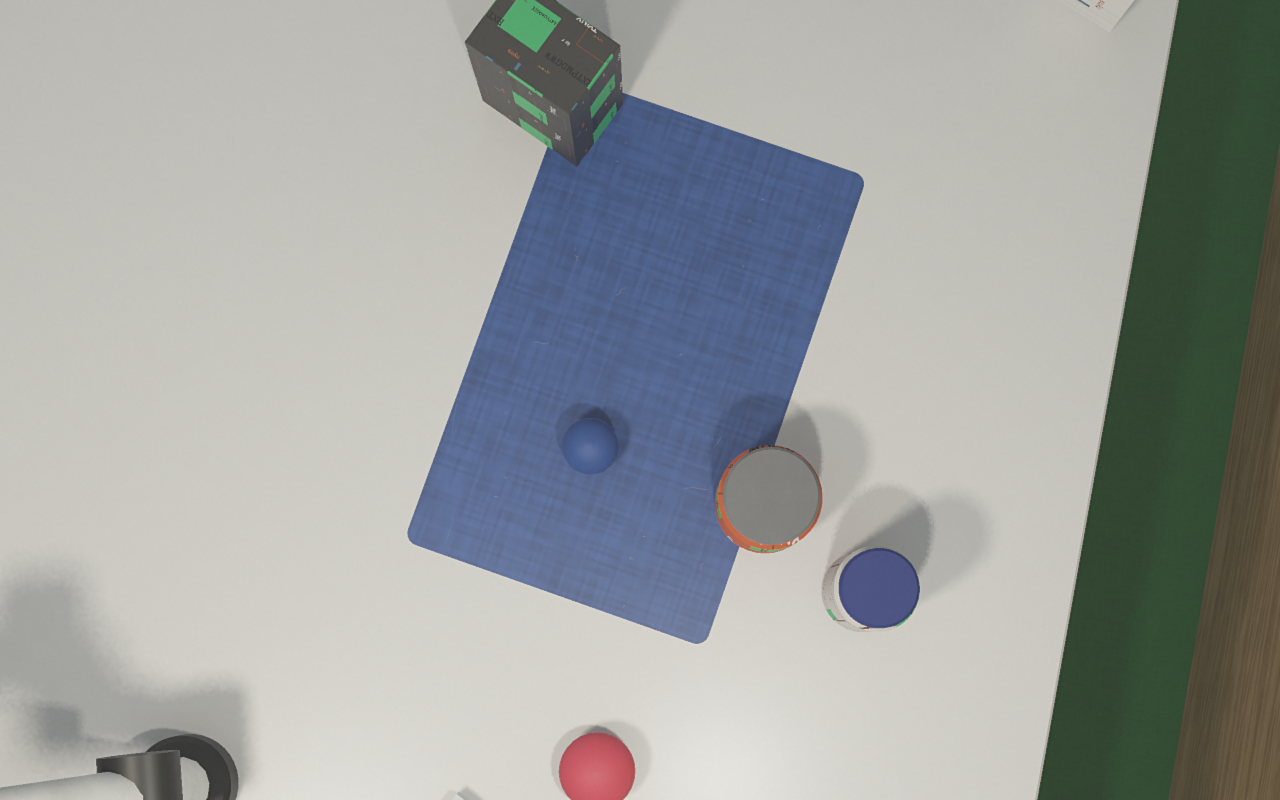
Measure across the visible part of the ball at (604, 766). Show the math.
True size ≈ 5.5 cm
Edges: (559, 766), (634, 766)
Size in the image = 634 - 559 = 75 px
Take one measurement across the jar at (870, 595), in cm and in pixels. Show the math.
True size ≈ 5.9 cm
Edges: (870, 546), (870, 631)
Size in the image = 631 - 546 = 85 px
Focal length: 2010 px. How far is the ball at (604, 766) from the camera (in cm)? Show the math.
Distance = focal length * true size / size in the image = 2010 * 5.5 / 75 = 147.4 cm
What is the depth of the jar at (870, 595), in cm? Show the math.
Distance = focal length * true size / size in the image = 2010 * 5.9 / 85 = 139.5 cm
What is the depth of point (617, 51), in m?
1.41
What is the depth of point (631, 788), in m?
1.47
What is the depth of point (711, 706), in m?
1.51
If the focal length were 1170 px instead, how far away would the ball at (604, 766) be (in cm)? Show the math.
Distance = focal length * true size / size in the image = 1170 * 5.5 / 75 = 85.8 cm
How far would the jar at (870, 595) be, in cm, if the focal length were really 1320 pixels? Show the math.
Distance = focal length * true size / size in the image = 1320 * 5.9 / 85 = 91.6 cm
